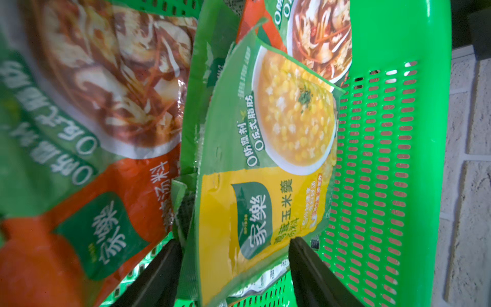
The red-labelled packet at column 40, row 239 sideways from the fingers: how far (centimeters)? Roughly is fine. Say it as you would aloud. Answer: left six centimetres
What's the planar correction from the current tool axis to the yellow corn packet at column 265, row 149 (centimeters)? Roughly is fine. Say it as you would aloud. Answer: right one centimetre, up five centimetres
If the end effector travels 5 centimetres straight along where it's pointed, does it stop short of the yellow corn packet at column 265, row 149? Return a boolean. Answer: false
